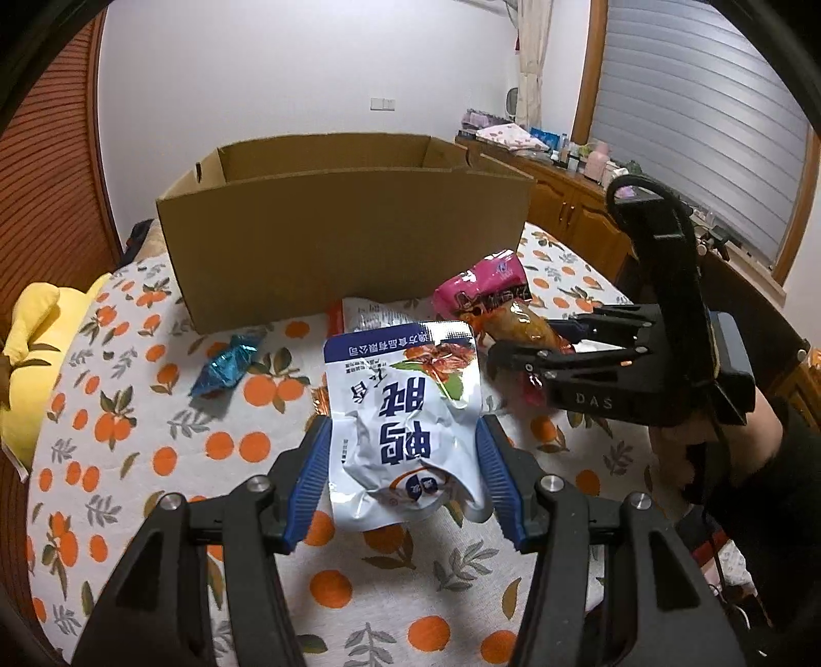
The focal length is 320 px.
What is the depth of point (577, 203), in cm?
125.7
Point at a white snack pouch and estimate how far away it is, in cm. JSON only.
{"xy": [403, 388], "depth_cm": 12.0}
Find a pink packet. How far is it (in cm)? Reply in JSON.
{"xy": [497, 278], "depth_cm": 22.6}
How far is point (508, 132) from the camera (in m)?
1.603
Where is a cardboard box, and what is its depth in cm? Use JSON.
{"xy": [277, 228], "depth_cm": 19.1}
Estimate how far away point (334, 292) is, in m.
0.249
